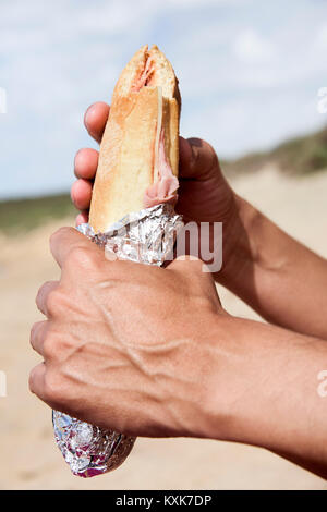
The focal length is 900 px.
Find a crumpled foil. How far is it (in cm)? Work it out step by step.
Location: (133, 247)
Endpoints: (83, 476), (148, 208)
Size in the image = √((148 - 83)² + (476 - 208)²) = 276 px
Real size ≈ 14.5 cm
Distance from the camera = focal length · real size / size in the image = 900 · 14.5 / 276 = 47.3 cm
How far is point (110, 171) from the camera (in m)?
0.492
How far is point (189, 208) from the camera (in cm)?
61.8
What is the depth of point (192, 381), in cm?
41.5
